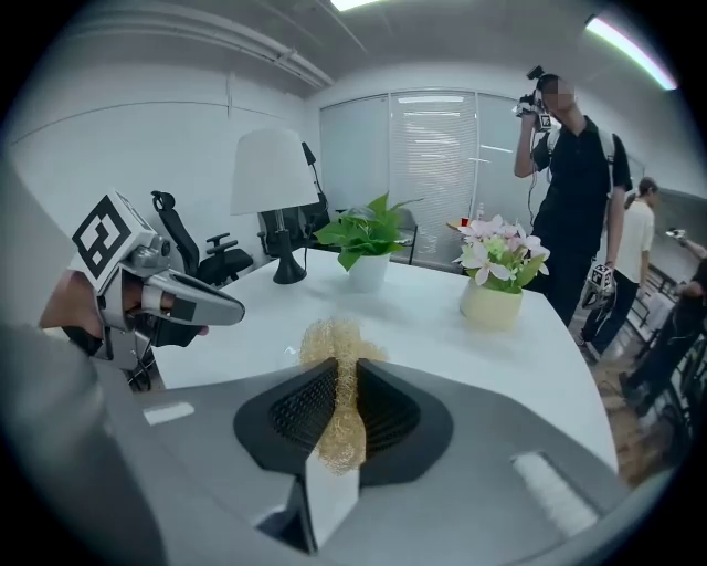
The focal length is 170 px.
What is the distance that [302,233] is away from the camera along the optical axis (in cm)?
222.4

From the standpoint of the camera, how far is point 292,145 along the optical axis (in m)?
0.282

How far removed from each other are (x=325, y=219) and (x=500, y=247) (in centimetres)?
251.3

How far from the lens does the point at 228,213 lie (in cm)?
147.8

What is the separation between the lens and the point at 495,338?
240 millimetres

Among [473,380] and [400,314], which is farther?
[400,314]

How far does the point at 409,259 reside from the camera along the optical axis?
216.6 centimetres

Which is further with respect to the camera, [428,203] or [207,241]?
[428,203]

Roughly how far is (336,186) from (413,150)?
1.230 m

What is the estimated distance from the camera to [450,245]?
1972 mm

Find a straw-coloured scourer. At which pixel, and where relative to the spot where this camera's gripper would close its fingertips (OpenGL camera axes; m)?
[330, 337], offset (-0.009, 0.008, -0.014)

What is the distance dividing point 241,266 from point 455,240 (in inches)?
93.58

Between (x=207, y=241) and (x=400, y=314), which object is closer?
(x=400, y=314)

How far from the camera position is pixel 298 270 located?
0.446 m

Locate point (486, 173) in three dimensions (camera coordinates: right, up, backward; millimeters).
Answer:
(1551, 1213, -1418)

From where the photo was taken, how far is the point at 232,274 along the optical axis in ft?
3.940

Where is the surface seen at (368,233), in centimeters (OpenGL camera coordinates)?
(3.5, 9.5, -34.9)

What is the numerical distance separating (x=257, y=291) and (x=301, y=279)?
11.7cm
